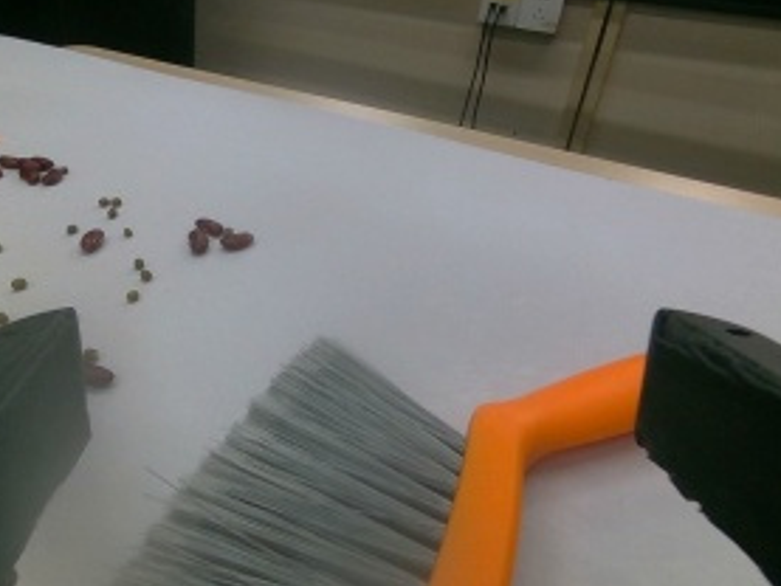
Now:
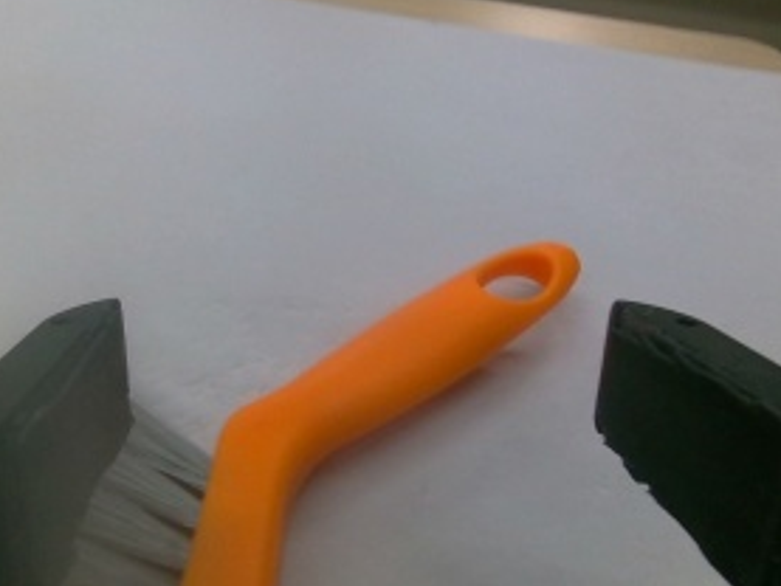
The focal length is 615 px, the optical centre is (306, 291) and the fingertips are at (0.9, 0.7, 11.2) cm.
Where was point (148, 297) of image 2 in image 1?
[387, 333]
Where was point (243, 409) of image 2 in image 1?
[486, 405]
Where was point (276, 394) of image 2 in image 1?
[508, 401]
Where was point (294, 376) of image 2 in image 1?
[518, 395]
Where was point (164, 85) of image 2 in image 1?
[385, 196]
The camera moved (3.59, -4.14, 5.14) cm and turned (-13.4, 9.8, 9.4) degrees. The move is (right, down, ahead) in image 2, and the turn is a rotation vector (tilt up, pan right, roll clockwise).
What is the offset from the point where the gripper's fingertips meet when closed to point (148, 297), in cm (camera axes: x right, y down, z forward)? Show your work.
Same point in image 1: (387, 333)
Lens distortion: small
Without the rotation = (387, 333) rotated by (13.4, -9.8, -9.4) degrees = (276, 183)
Parallax in x = 276 - 148 = 128 px
Pixels from centre = 276 - 306 = -30 px
Depth = (focal length × move right - pixels from centre × move ahead) / parallax = (615 × 3.59 - (-30) × 5.14) / 128 = (2207.85 - (-154.2)) / 128 = 2362.05 / 128 = 18.5 cm
Right of the camera = (x - centre x) × depth / focal length = (148 - 306) × 18.5 / 615 = -4.8 cm
Down from the camera = (y - centre y) × depth / focal length = (297 - 291) × 18.5 / 615 = 0.2 cm
From the fingertips = (right, down, depth) - fingertips = (-4.8, 0.2, 18.5) - (0.9, 0.7, 11.2) = (-5.7, -0.5, 7.3) cm
Would closing now pinch that exact spot? no
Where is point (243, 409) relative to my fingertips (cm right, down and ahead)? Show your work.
Same point in image 1: (486, 405)
Lens distortion: small
Without the rotation = (486, 405) rotated by (13.4, -9.8, -9.4) degrees = (379, 238)
Parallax in y = 238 - 409 = -171 px
Pixels from centre = 238 - 291 = -53 px
Depth = (focal length × move down - pixels from centre × move ahead) / parallax = (615 × (-4.14) - (-53) × 5.14) / (-171) = (-2546.1 - (-272.42)) / (-171) = -2273.68 / (-171) = 13.3 cm
Right of the camera = (x - centre x) × depth / focal length = (243 - 306) × 13.3 / 615 = -1.4 cm
Down from the camera = (y - centre y) × depth / focal length = (409 - 291) × 13.3 / 615 = 2.6 cm
From the fingertips = (right, down, depth) - fingertips = (-1.4, 2.6, 13.3) - (0.9, 0.7, 11.2) = (-2.3, 1.9, 2.1) cm
Would closing now pinch that exact spot? no
